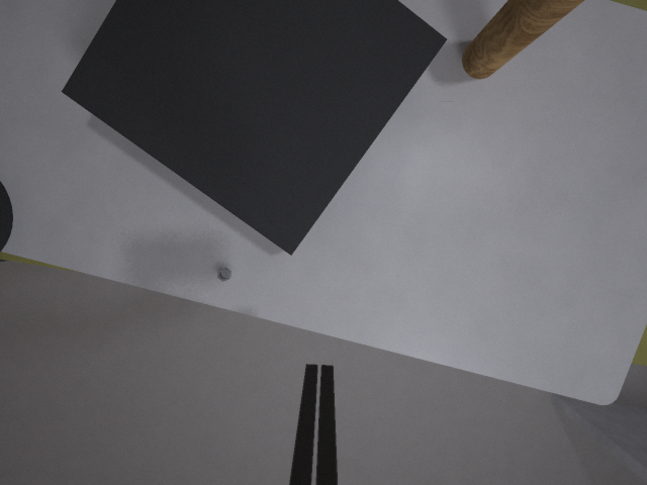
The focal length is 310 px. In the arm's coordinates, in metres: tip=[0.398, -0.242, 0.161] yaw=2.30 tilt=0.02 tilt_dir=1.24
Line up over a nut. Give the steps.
Nut: at (220, 276)
Where the gripper would land: (322, 281)
Error right in the picture ≈ -0.081 m
Error up in the picture ≈ 0.001 m
Picture right, in the arm's axes = (cos(yaw), sin(yaw)) = (cos(2.30), sin(2.30)) = (-0.666, 0.746)
Picture up, in the arm's axes = (-sin(yaw), cos(yaw)) = (-0.746, -0.666)
Move = error right × picture right + error up × picture up = -0.081 × (-0.666, 0.746) + 0.001 × (-0.746, -0.666) = (0.053, -0.061) m
New position = tip + move = (0.398, -0.242) + (0.053, -0.061) = (0.451, -0.303) m
Length of the move = √(0.053² + (-0.061)²) = 0.081 m
Lined up to begin with (within 0.02 m)? 0.081 ≥ 0.02, so no
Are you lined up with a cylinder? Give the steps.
Cylinder: at (512, 33)
Where the gripper would land: (322, 281)
Error right in the picture ≈ 0.102 m
Error up in the picture ≈ 0.165 m
Picture right, in the arm's axes = (cos(yaw), sin(yaw)) = (cos(2.30), sin(2.30)) = (-0.666, 0.746)
Picture up, in the arm's axes = (-sin(yaw), cos(yaw)) = (-0.746, -0.666)
Move = error right × picture right + error up × picture up = 0.102 × (-0.666, 0.746) + 0.165 × (-0.746, -0.666) = (-0.191, -0.034) m
New position = tip + move = (0.398, -0.242) + (-0.191, -0.034) = (0.207, -0.276) m
Length of the move = √((-0.191)² + (-0.034)²) = 0.194 m
Lined up (within 0.02 m)? 0.194 ≥ 0.02, so no
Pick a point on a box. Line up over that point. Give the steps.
Box: at (255, 94)
Where the gripper would land: (322, 281)
Error right in the picture ≈ -0.044 m
Error up in the picture ≈ 0.123 m
Picture right, in the arm's axes = (cos(yaw), sin(yaw)) = (cos(2.30), sin(2.30)) = (-0.666, 0.746)
Picture up, in the arm's axes = (-sin(yaw), cos(yaw)) = (-0.746, -0.666)
Move = error right × picture right + error up × picture up = -0.044 × (-0.666, 0.746) + 0.123 × (-0.746, -0.666) = (-0.062, -0.115) m
New position = tip + move = (0.398, -0.242) + (-0.062, -0.115) = (0.336, -0.357) m
Length of the move = √((-0.062)² + (-0.115)²) = 0.131 m
Lined up to begin with (within 0.02 m)? 0.131 ≥ 0.02, so no
